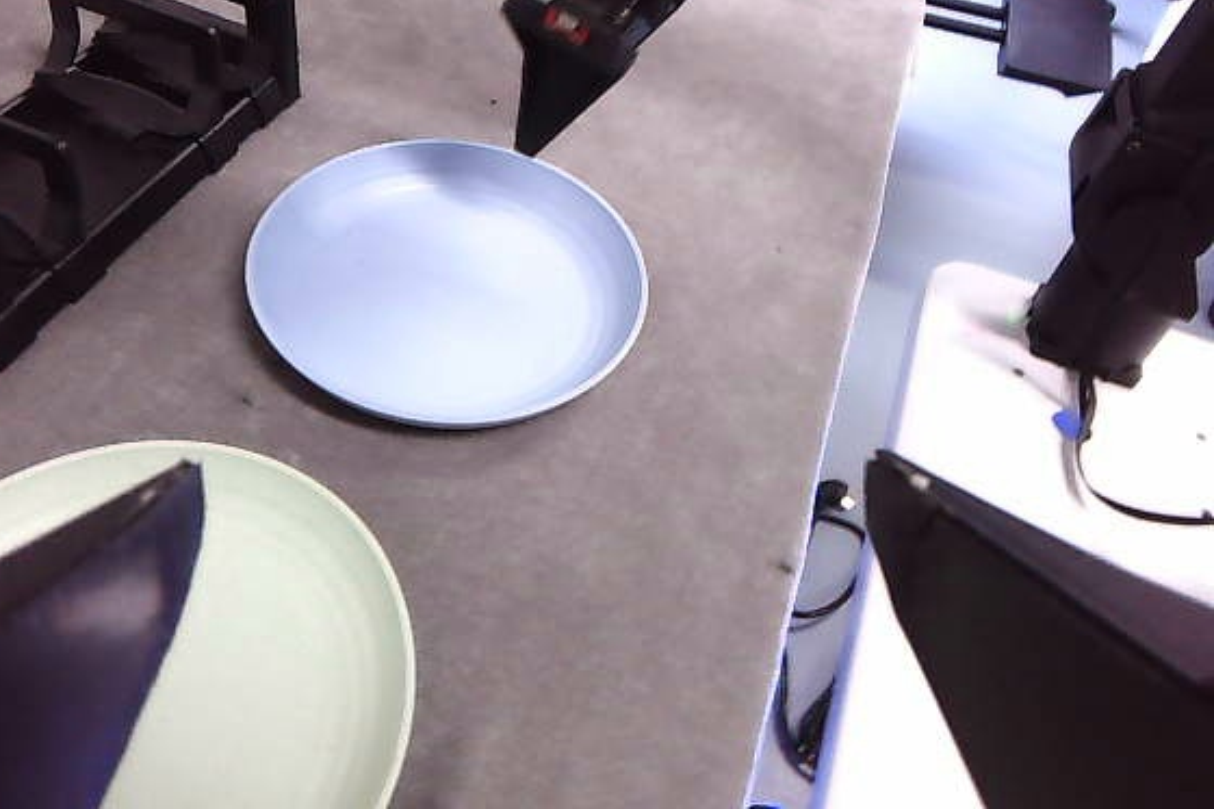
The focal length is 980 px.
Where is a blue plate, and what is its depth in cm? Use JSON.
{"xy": [447, 276], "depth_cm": 52.0}
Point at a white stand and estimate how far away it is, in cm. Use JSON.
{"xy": [976, 419], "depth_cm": 49.5}
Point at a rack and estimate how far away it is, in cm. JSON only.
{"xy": [46, 181], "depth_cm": 46.0}
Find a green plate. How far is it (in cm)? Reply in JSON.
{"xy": [237, 638], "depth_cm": 37.3}
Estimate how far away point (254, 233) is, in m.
0.500
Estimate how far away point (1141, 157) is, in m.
0.448
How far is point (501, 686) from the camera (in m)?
0.375
